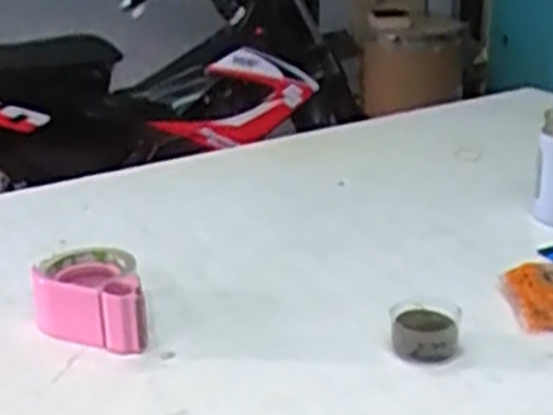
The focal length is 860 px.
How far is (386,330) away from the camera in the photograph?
0.816m

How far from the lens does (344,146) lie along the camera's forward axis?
1.313 meters

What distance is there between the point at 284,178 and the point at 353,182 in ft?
0.324

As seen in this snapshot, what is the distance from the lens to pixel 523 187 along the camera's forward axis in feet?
3.993

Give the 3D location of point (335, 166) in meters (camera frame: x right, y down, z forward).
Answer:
(0.085, -0.059, 1.230)

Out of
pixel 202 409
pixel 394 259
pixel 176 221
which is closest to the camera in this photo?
pixel 202 409

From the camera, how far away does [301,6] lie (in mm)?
2137

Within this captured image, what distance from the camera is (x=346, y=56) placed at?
220.8 cm

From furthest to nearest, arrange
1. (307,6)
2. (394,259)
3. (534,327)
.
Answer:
(307,6), (394,259), (534,327)

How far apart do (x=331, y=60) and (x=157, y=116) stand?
0.462m

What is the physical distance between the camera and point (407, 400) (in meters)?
0.720

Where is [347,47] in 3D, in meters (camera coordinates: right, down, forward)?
(0.183, -0.410, 2.203)

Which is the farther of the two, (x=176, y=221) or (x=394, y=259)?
(x=176, y=221)

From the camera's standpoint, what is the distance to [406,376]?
75.2 centimetres

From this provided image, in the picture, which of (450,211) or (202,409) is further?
(450,211)

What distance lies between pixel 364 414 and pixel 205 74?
4.262 ft

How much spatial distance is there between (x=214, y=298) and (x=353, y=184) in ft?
1.158

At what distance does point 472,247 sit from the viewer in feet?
3.364

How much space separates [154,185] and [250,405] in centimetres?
54.1

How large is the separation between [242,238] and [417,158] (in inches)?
14.69

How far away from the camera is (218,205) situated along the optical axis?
1117 mm

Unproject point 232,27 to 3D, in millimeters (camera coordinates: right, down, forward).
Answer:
(-105, -424, 2025)

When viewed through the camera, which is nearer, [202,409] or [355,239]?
[202,409]
